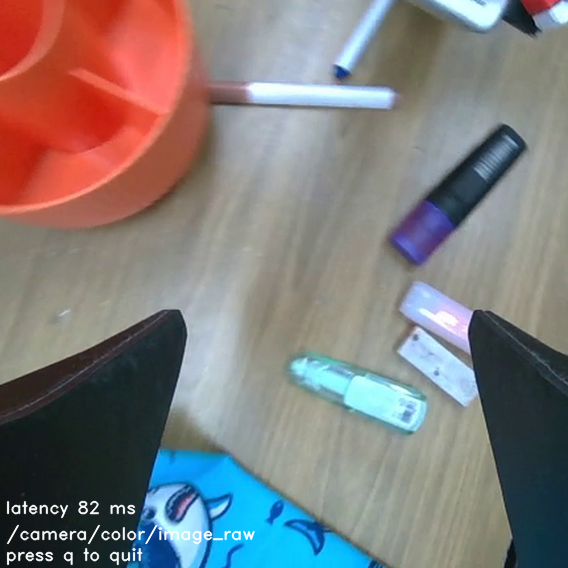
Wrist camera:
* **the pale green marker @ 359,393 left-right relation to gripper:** right
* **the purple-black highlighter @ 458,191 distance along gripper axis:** 15.0 centimeters
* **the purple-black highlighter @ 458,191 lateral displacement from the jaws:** 7.3 centimeters to the right
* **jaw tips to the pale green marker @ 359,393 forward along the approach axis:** 5.2 centimeters
